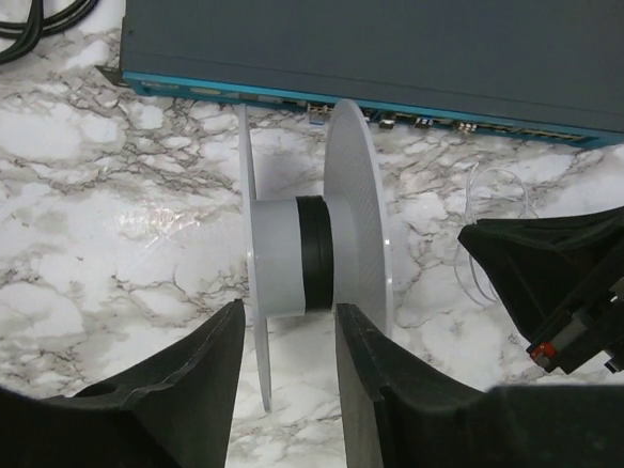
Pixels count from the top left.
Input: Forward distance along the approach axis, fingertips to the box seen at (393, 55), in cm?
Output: Around 27.3cm.
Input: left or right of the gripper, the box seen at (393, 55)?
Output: Right.
